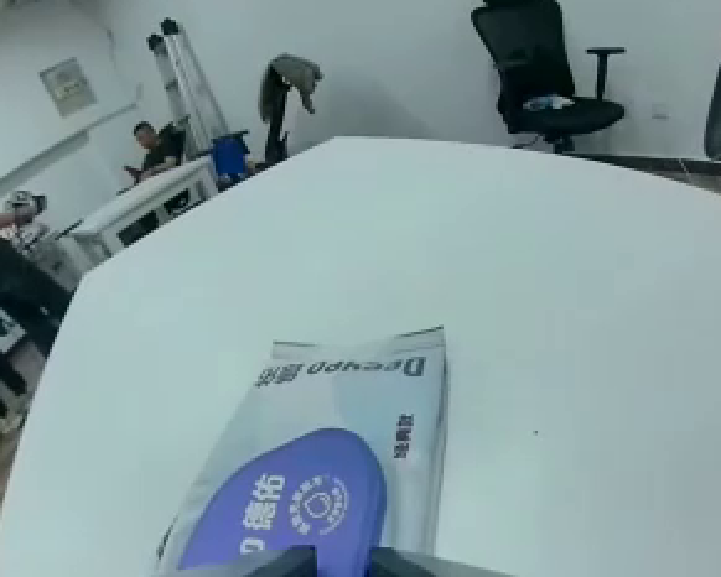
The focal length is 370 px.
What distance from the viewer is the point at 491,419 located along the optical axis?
0.524ft

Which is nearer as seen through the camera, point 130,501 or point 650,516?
point 650,516

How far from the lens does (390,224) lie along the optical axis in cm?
36.9

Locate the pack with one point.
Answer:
(350,385)

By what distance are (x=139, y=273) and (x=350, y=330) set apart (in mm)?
408

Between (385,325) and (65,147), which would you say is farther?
(65,147)

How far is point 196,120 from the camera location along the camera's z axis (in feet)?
10.931

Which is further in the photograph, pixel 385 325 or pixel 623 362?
pixel 385 325

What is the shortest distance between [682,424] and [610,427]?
1.31 inches

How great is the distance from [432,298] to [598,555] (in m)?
0.179

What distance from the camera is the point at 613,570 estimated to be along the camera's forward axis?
0.092 m

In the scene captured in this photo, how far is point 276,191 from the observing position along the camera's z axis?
0.599m

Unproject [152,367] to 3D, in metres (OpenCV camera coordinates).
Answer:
(-0.175, 0.062, 0.282)

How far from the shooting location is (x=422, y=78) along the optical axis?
246.1 cm

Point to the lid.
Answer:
[291,513]

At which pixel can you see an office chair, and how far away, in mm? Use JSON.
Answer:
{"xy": [548, 53], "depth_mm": 1881}

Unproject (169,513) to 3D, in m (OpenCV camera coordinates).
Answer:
(-0.100, 0.114, 0.157)

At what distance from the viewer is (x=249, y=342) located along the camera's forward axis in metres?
0.268

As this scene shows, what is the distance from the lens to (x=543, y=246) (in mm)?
267

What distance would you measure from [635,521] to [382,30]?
291.4 centimetres
